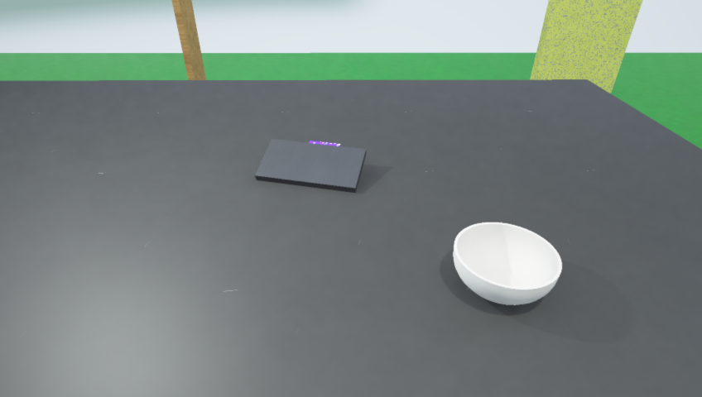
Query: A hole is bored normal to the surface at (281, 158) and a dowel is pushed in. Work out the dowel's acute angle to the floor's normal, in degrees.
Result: 21 deg
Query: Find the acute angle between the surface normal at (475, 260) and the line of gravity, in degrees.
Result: 39 deg
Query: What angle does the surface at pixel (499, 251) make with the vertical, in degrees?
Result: 43 deg
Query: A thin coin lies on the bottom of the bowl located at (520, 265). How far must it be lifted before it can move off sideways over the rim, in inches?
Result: 1.7 in
